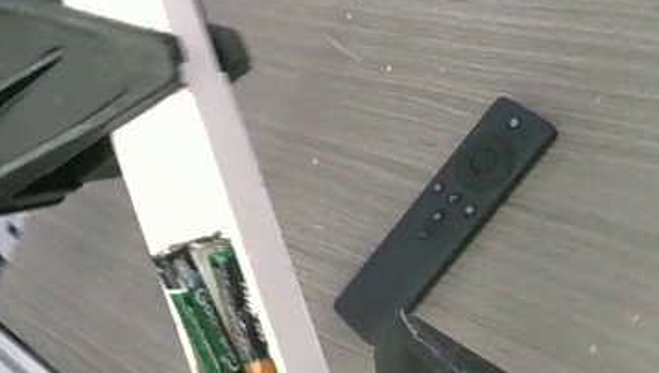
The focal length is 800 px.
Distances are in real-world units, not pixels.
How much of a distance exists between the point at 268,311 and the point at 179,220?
33 mm

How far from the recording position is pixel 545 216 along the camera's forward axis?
17.05 inches

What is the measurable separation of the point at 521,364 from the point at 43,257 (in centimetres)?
40.5

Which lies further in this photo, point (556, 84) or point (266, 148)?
point (266, 148)

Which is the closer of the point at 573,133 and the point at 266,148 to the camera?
the point at 573,133

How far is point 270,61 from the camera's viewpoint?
57.5 centimetres

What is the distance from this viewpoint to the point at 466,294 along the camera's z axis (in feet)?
1.442

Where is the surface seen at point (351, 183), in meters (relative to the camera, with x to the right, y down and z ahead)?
(0.012, -0.001, 0.502)

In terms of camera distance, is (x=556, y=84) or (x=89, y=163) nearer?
(x=89, y=163)

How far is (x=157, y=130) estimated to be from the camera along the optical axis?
0.205m

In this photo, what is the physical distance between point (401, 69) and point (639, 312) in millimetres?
202

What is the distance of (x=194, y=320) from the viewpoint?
204 millimetres

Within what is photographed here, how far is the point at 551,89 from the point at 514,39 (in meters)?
0.041

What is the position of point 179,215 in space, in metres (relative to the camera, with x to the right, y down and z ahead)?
(-0.039, 0.007, 0.203)

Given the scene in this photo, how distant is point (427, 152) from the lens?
18.99 inches

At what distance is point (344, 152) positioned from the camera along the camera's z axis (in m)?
0.514

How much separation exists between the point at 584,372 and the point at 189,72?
0.275 m

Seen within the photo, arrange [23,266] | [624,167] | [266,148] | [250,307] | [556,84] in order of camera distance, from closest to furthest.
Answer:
[250,307] → [624,167] → [556,84] → [266,148] → [23,266]

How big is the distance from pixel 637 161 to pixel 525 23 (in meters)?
0.107

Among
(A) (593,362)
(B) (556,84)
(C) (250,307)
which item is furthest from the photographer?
(B) (556,84)

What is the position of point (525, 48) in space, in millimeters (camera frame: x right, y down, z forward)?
(105, -75, 472)

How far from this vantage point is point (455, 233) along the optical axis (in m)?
0.441

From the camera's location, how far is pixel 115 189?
0.619 meters
